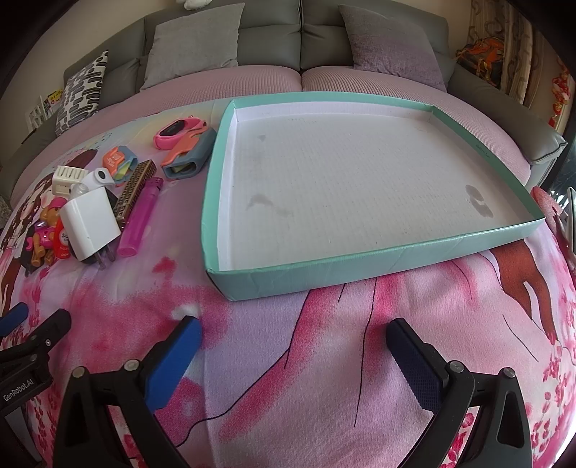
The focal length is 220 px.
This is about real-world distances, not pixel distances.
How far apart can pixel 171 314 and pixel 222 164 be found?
10.9cm

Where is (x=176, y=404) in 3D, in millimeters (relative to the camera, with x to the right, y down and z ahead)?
(-57, 73, 79)

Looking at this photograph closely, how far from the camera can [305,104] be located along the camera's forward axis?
22.7cm

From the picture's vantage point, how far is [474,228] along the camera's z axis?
131 mm

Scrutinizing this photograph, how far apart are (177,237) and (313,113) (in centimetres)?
21.8

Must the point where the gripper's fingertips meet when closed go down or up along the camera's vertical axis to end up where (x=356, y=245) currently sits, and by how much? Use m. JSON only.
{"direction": "up", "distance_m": 0.042}

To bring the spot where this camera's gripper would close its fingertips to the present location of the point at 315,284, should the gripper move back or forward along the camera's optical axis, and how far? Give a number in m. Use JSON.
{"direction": "back", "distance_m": 0.023}

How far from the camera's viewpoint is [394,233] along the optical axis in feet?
0.43

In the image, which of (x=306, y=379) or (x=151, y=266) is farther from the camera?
(x=151, y=266)

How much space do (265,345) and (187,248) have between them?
7.8cm

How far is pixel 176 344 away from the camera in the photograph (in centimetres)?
7.9

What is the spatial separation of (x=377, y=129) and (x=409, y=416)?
265 millimetres

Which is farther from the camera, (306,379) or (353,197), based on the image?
(353,197)

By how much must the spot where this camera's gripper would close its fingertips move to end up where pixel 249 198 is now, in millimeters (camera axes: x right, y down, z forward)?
(-31, -75, 21)

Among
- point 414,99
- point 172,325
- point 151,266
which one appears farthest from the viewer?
point 414,99

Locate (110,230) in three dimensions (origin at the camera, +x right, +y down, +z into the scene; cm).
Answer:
(-13.3, -1.8, 12.2)

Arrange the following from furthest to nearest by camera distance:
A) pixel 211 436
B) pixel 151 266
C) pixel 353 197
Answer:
pixel 353 197 > pixel 151 266 > pixel 211 436

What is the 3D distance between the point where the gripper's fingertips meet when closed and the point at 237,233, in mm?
60

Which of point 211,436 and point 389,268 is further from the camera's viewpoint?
point 389,268

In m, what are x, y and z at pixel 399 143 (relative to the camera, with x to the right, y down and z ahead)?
(0.115, -0.119, 0.196)

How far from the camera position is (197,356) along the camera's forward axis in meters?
0.10

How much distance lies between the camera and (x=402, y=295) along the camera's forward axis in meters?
0.11

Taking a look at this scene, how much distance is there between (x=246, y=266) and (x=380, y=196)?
106 mm

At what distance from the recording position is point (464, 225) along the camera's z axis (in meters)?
0.13

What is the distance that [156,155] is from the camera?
0.20 metres

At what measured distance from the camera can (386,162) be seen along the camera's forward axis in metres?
0.17

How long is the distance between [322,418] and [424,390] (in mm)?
46
